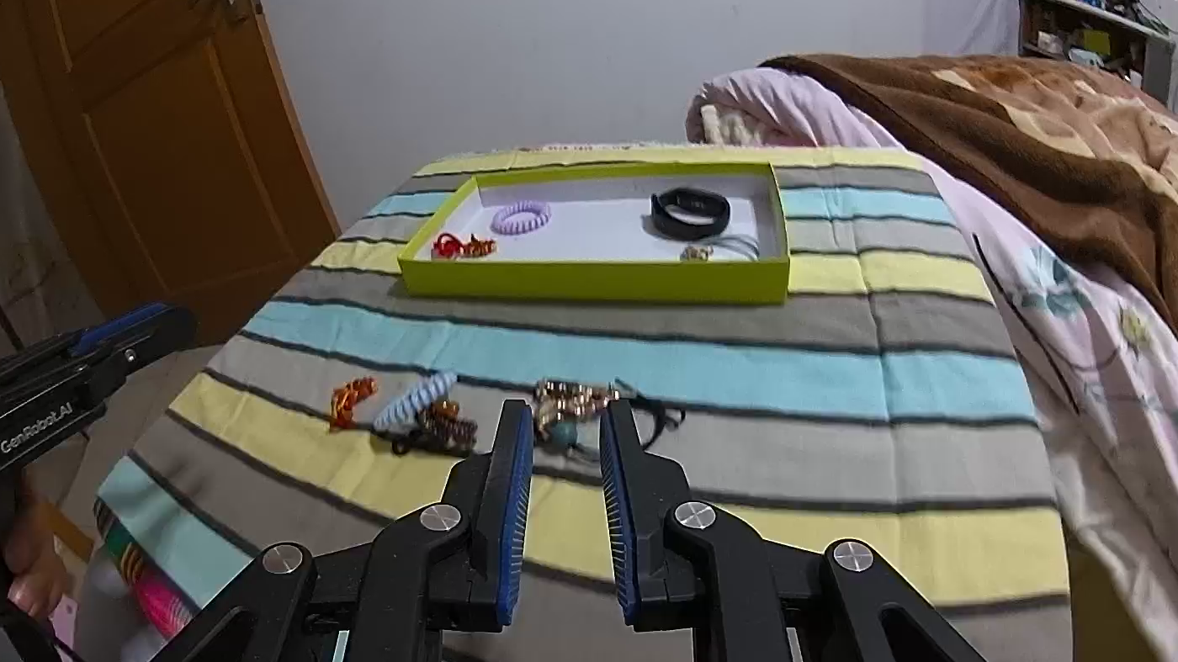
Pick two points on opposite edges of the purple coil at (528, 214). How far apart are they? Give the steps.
True span ≈ 5.6 cm
Edge pixels: (491, 227), (549, 208)
Apparent span = √((549 − 491)² + (227 − 208)²) = 61 px
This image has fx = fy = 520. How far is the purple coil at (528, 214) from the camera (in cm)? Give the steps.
Distance = focal length × true span ÷ apparent span = 520 × 5.6 ÷ 61 = 47.7 cm
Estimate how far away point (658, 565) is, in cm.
7.1
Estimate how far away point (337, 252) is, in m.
0.489
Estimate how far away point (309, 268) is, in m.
0.474
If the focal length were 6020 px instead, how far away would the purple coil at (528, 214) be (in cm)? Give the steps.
Distance = focal length × true span ÷ apparent span = 6020 × 5.6 ÷ 61 = 552.7 cm
